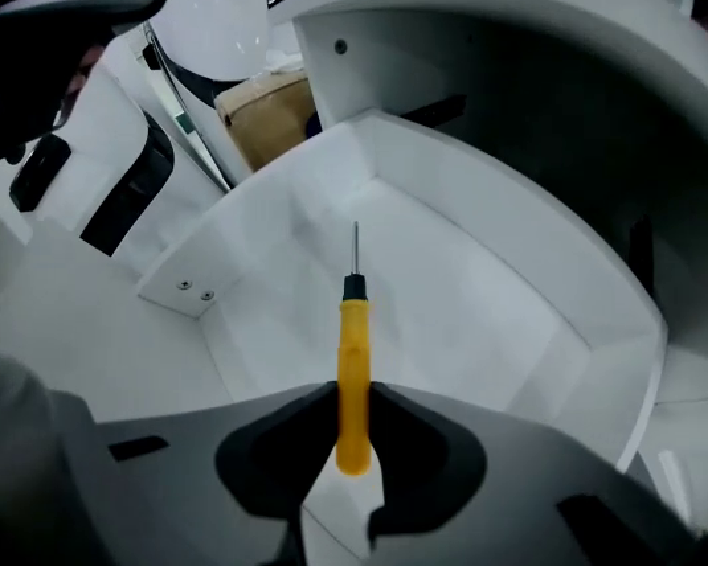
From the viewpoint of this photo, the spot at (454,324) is 15.9 cm away.
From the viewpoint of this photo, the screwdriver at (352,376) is 10.5 cm away.
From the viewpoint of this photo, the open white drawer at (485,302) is 16.1 cm away.
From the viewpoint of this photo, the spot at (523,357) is 13.7 cm away.
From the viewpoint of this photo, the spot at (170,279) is 14.8 cm away.
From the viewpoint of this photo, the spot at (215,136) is 44.6 cm away.
